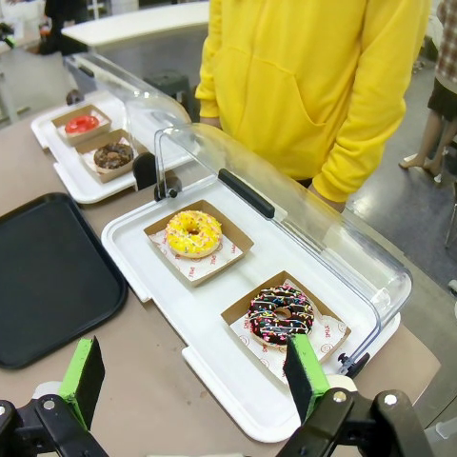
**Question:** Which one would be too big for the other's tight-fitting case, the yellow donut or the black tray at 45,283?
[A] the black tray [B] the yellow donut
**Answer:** A

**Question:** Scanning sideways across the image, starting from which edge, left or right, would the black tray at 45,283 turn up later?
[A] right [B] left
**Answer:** A

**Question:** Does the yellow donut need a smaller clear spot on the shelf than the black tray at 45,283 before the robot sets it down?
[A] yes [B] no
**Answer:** A

